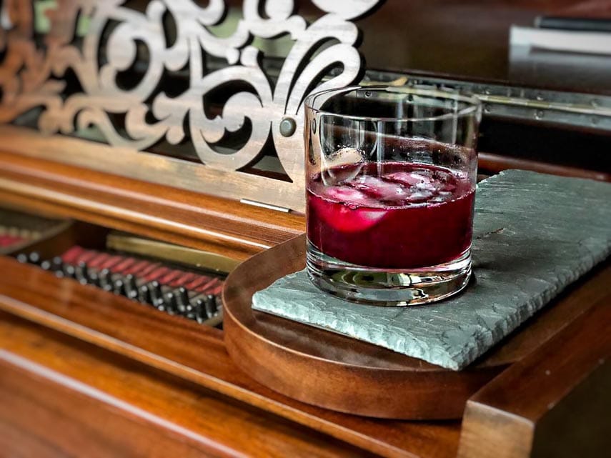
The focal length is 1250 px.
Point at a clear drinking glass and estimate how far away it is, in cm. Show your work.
Pixel: (390, 193)
Edge pixels: (388, 304), (392, 88)
Apparent size = sqrt((392 - 388)**2 + (304 - 88)**2) = 216 px
True size ~ 10.2 cm
Depth = focal length * true size / apparent size = 1250 * 10.2 / 216 = 59.0 cm
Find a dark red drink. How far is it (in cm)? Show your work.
Pixel: (390, 213)
Edge pixels: (309, 212), (472, 216)
Apparent size = sqrt((472 - 309)**2 + (216 - 212)**2) = 163 px
True size ~ 7.6 cm
Depth = focal length * true size / apparent size = 1250 * 7.6 / 163 = 58.3 cm
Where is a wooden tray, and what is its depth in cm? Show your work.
Pixel: (349, 357)
Edge pixels: (224, 326), (484, 383)
Apparent size = sqrt((484 - 224)**2 + (383 - 326)**2) = 266 px
True size ~ 12.0 cm
Depth = focal length * true size / apparent size = 1250 * 12.0 / 266 = 56.4 cm
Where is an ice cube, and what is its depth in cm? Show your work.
Pixel: (346, 208)
Edge pixels: (311, 201), (382, 217)
Apparent size = sqrt((382 - 311)**2 + (217 - 201)**2) = 73 px
True size ~ 3.4 cm
Depth = focal length * true size / apparent size = 1250 * 3.4 / 73 = 58.2 cm
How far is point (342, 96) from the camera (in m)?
0.637
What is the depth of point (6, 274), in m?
0.791
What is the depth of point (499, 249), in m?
0.632
